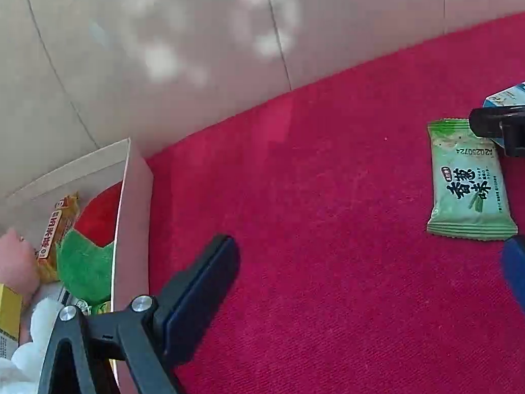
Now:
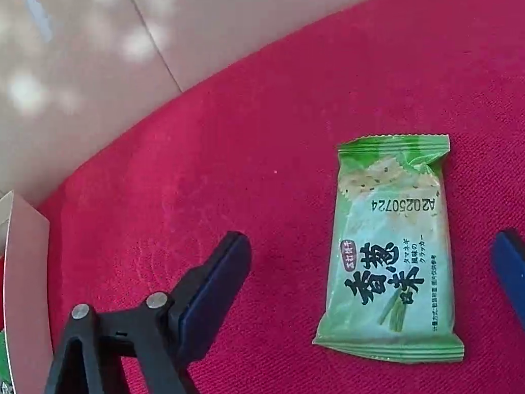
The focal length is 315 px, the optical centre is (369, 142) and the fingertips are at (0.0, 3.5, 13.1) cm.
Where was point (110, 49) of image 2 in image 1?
[246, 43]
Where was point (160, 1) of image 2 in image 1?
[291, 17]
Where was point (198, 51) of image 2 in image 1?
[310, 60]
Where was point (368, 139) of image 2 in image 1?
[447, 121]
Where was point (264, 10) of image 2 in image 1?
[358, 36]
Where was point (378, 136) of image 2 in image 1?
[454, 119]
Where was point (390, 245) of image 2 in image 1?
[470, 170]
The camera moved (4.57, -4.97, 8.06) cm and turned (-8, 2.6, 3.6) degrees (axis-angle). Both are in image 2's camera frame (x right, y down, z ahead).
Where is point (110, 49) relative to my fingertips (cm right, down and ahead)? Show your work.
Match in image 1: (246, 43)
Lens distortion: too large to triangulate
Estimated depth ≈ 14.6 cm
Right of the camera ≈ -16.9 cm
Down from the camera ≈ -6.1 cm
Offset = (right, down, depth) − fingertips = (-16.9, -6.1, 14.6) − (0.0, 3.5, 13.1) = (-16.9, -9.6, 1.5) cm
Between the fingers? no
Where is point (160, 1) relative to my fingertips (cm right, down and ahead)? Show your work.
Match in image 1: (291, 17)
Lens distortion: too large to triangulate
Estimated depth ≈ 15.3 cm
Right of the camera ≈ -13.4 cm
Down from the camera ≈ -9.0 cm
Offset = (right, down, depth) − fingertips = (-13.4, -9.0, 15.3) − (0.0, 3.5, 13.1) = (-13.4, -12.5, 2.2) cm
Between the fingers? no
